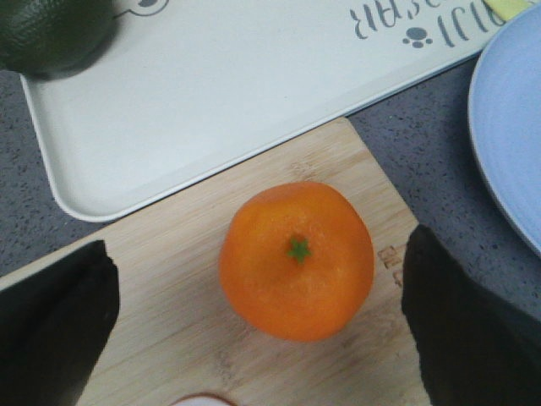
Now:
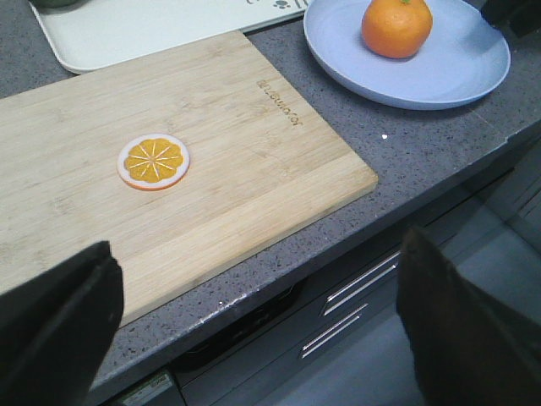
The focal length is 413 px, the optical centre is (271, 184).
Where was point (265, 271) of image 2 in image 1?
out of view
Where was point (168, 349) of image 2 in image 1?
out of view
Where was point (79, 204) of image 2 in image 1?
out of view
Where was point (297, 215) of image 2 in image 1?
out of view
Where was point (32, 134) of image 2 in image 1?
hidden
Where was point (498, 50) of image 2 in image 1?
out of view
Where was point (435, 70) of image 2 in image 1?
out of view
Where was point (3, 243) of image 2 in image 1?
out of view
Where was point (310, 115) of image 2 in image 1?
hidden
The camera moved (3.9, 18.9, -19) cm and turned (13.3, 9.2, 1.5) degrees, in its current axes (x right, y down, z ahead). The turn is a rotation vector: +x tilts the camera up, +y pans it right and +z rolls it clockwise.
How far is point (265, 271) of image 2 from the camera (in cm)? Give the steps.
Same point in image 1: out of view, so can't triangulate
Estimated depth ≈ 30.6 cm
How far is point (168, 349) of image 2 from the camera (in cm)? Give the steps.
Same point in image 1: out of view, so can't triangulate
Estimated depth ≈ 27.8 cm
